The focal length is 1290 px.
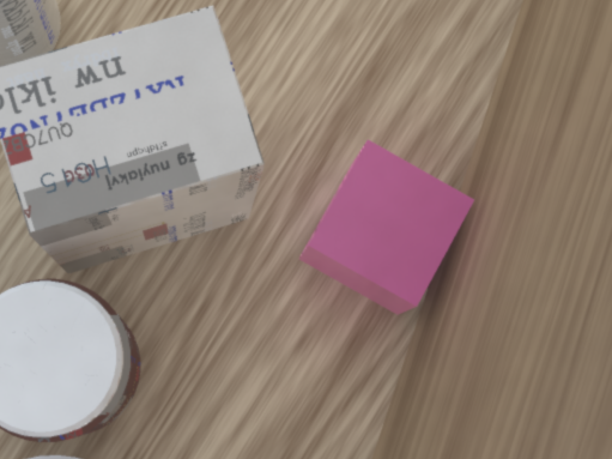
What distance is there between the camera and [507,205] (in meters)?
0.51

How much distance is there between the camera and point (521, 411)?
376 mm

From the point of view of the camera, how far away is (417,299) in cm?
58.5

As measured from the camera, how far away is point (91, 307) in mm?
505

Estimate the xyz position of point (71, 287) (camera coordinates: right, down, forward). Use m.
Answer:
(-0.092, 0.023, 0.506)

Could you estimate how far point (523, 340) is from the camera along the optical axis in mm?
404

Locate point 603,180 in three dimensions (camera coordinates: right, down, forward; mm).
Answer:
(87, -14, 377)

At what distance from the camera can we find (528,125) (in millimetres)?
526

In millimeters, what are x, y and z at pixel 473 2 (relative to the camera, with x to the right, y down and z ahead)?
(86, -116, 665)

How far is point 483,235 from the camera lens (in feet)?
1.77

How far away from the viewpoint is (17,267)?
2.059 feet

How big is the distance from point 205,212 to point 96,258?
0.07 metres

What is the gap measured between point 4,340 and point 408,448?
171 millimetres

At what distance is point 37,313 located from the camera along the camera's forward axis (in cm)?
50.2
